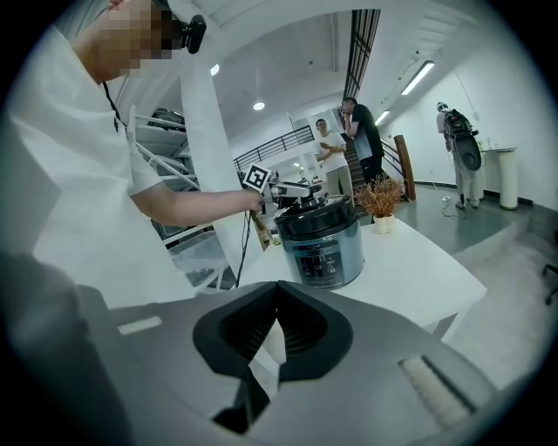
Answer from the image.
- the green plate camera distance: Not in frame.
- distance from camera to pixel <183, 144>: 105cm.
